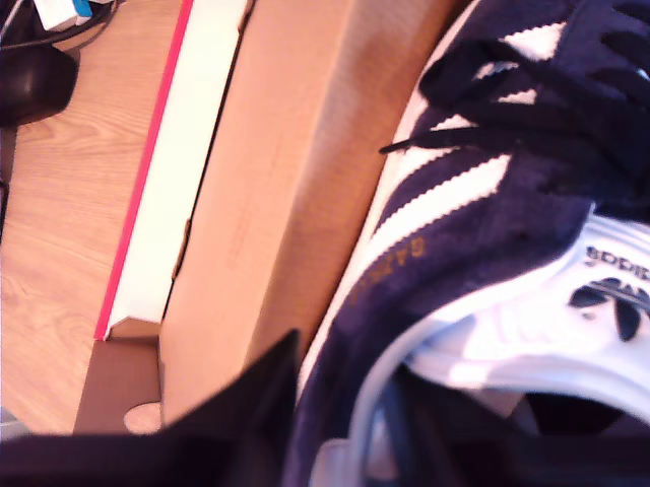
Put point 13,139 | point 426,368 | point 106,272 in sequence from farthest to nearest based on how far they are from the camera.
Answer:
point 13,139 > point 106,272 > point 426,368

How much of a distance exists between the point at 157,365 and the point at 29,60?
35.1 cm

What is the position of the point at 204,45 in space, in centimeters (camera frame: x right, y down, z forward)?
(-8.8, -13.8, 32.3)

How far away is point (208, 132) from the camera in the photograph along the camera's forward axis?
33.1 cm

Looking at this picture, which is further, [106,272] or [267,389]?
[106,272]

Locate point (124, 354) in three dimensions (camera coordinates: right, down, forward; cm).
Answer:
(-13.8, 7.5, 31.1)

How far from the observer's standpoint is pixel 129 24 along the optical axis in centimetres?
43.6

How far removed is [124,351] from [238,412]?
265 millimetres

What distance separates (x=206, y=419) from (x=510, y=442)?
0.169ft

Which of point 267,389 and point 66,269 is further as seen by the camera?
point 66,269

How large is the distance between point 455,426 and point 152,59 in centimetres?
42.1

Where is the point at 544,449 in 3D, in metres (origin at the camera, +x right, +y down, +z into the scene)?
(0.025, 0.025, 0.055)

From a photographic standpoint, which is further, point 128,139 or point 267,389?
point 128,139

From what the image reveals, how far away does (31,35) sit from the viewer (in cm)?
46.4

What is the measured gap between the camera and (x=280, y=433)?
10.2cm

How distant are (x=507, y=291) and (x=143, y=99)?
40.2 centimetres

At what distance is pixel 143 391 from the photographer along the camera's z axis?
0.904ft

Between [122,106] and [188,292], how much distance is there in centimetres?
22.8

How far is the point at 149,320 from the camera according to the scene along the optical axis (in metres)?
0.337

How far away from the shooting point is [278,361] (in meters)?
0.107

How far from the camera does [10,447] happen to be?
5.5 centimetres

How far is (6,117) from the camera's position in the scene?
0.495 metres

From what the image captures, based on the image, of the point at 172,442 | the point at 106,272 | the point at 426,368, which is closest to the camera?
the point at 172,442
